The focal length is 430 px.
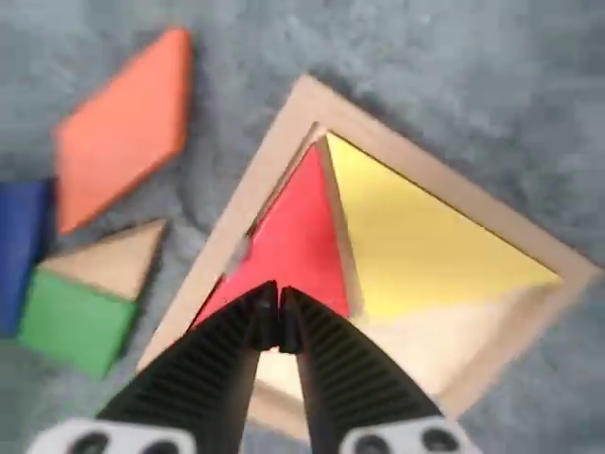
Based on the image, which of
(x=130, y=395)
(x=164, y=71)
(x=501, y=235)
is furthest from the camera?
(x=501, y=235)

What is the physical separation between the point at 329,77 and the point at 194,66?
41 millimetres

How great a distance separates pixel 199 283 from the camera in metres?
0.15

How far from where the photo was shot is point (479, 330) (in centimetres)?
16.5

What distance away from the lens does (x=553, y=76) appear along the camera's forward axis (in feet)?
0.42

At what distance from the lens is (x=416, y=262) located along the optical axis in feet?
0.47

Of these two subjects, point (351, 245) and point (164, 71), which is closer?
point (164, 71)

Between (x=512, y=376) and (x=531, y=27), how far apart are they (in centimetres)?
13.0

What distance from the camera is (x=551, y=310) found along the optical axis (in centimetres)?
15.4

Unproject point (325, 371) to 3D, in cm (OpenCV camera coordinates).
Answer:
(0.3, 3.1, 9.2)

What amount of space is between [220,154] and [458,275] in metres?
0.09

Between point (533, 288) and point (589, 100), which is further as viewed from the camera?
point (533, 288)

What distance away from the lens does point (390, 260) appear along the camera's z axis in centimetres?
14.4

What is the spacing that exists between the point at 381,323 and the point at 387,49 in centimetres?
9.6

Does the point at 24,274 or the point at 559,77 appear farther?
the point at 24,274

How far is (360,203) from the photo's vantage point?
0.448ft

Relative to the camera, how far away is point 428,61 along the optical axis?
0.13 meters

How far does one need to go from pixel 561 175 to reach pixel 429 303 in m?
0.06

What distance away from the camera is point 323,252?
0.15m

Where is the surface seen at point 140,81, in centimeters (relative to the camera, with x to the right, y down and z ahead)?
(-4.9, -4.2, 12.3)

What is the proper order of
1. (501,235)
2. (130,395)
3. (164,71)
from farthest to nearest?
(501,235) → (164,71) → (130,395)

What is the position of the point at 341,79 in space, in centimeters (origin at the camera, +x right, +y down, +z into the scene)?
(0.9, -4.5, 13.0)

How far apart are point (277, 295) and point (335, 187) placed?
0.04 metres
